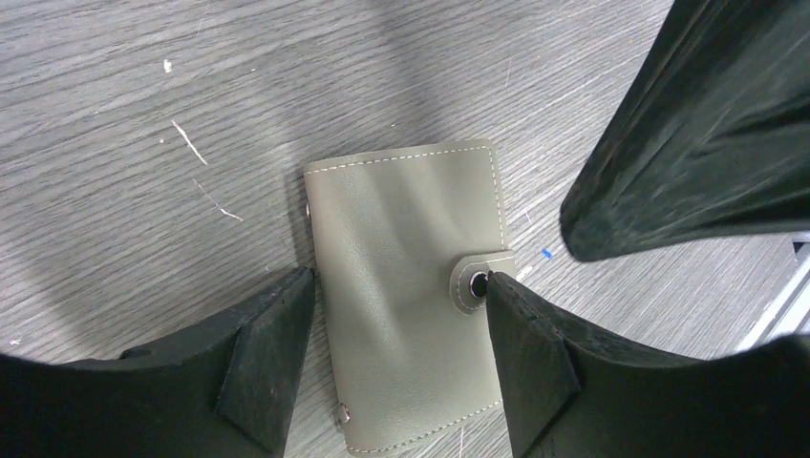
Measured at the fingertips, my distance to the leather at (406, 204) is 1.1 inches.
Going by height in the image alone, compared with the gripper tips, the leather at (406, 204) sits higher.
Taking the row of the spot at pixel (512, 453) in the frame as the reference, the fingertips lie above it.
